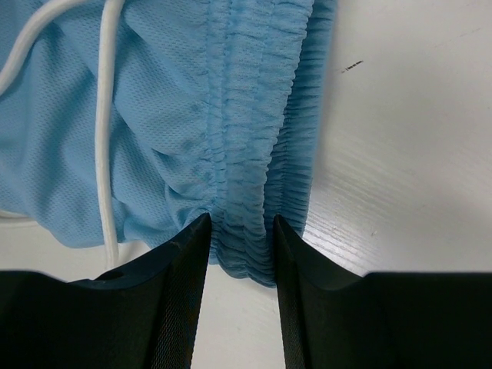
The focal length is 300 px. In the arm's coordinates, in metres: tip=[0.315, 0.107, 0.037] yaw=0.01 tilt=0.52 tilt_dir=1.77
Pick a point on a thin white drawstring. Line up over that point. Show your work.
Thin white drawstring: at (24, 44)
Going straight down, the gripper lands at: (241, 221)
Error right in the image ≈ -0.108 m
Error up in the image ≈ 0.082 m
Image right, in the arm's axes = (cos(yaw), sin(yaw)) = (cos(0.01), sin(0.01)) = (1.000, 0.010)
Image up, in the arm's axes = (-sin(yaw), cos(yaw)) = (-0.010, 1.000)
Move = error right · image right + error up · image up = -0.108 · (1.000, 0.010) + 0.082 · (-0.010, 1.000) = (-0.109, 0.081) m
Goal = tip + move = (0.315, 0.107) + (-0.109, 0.081) = (0.206, 0.188) m
Distance to move = √((-0.109)² + 0.081²) = 0.136 m
Lined up before moving (within 0.02 m)? 0.136 ≥ 0.02, so no
